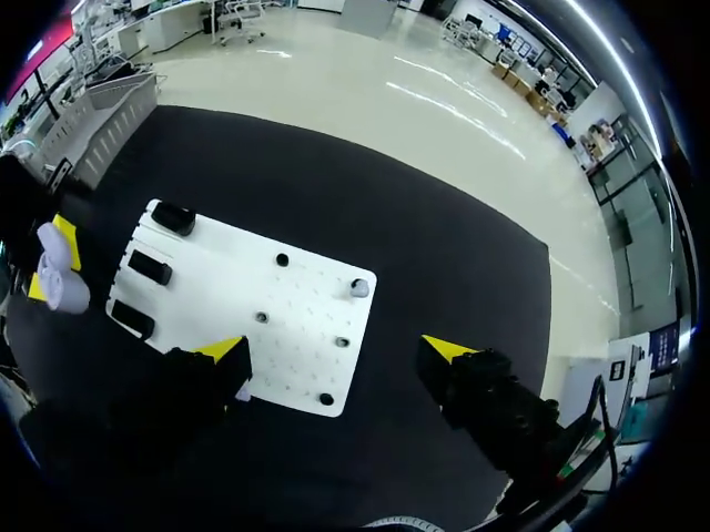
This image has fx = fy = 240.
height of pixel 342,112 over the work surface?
Around 17 millimeters
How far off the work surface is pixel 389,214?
Around 0 millimeters
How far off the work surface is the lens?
Around 236 millimeters
